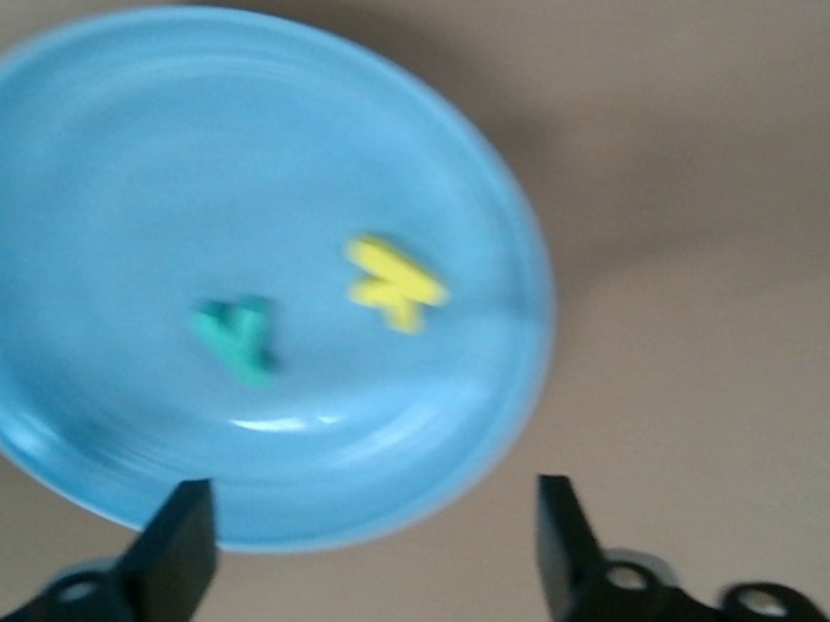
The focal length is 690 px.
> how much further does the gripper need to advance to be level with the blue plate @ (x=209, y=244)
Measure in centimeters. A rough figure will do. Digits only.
6
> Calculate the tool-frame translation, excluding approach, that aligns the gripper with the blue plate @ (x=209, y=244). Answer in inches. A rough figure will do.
2 left, 2 up
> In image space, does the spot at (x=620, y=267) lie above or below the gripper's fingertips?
above
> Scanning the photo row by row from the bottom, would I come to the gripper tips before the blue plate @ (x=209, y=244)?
yes
